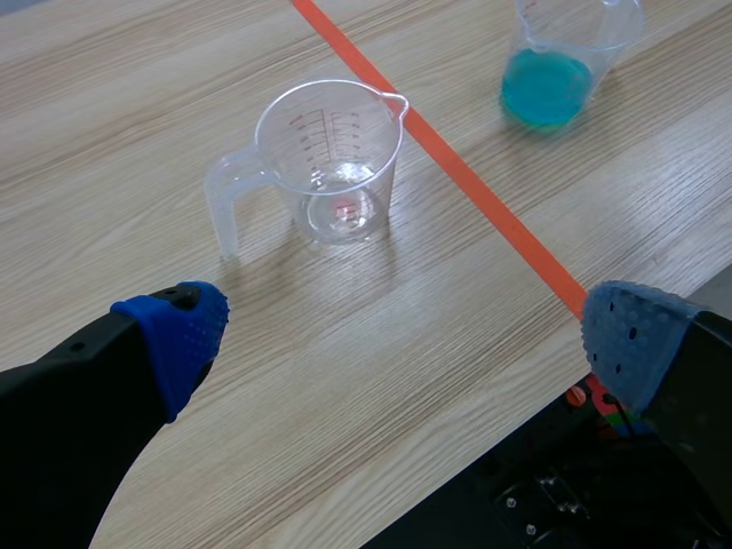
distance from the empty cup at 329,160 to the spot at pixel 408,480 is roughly 24.1 centimetres
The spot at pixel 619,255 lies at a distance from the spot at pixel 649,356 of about 29.0 centimetres.
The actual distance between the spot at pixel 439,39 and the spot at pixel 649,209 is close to 25.3 centimetres.
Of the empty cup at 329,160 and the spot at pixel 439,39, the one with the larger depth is the spot at pixel 439,39.
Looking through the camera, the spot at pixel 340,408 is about 29.5 centimetres away.
